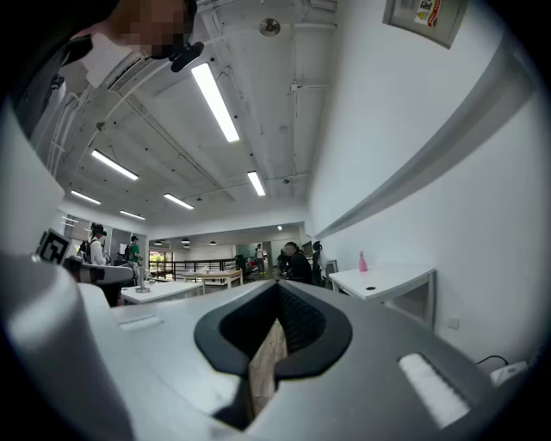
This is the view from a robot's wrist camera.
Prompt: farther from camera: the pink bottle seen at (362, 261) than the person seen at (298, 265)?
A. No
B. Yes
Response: A

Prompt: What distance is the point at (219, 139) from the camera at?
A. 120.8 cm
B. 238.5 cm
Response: B

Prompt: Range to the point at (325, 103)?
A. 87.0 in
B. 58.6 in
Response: B

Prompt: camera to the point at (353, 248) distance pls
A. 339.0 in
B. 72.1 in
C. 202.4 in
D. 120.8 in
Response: B

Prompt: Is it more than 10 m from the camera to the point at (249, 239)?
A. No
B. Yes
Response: A

